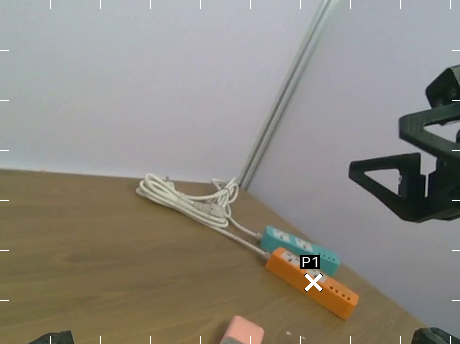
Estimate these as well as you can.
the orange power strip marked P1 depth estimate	0.598 m
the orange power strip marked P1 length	0.156 m
